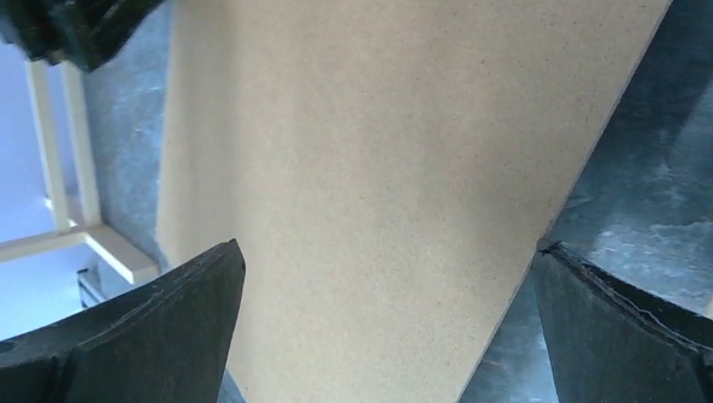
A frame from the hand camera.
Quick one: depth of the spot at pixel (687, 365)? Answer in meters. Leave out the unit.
0.068
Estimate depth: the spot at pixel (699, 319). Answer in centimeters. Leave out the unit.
8.6
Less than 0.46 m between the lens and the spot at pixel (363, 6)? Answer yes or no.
Yes.
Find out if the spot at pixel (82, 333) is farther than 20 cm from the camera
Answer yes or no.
No.
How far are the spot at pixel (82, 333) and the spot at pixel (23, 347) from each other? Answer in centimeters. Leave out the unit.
0.8
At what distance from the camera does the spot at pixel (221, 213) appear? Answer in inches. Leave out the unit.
14.2
